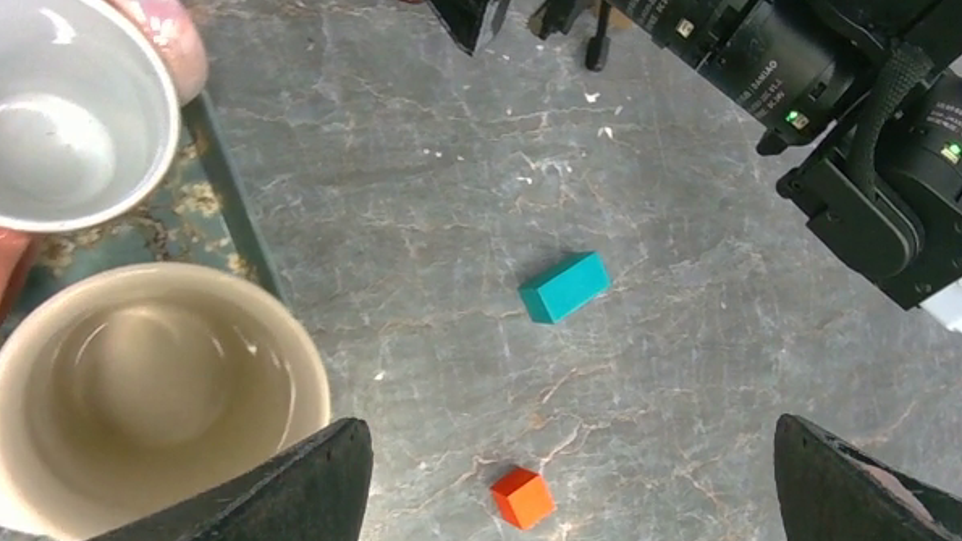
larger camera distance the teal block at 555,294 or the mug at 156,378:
the teal block
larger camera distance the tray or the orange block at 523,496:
the orange block
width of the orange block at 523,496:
3.2 centimeters
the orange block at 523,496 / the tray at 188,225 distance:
23.0 centimeters
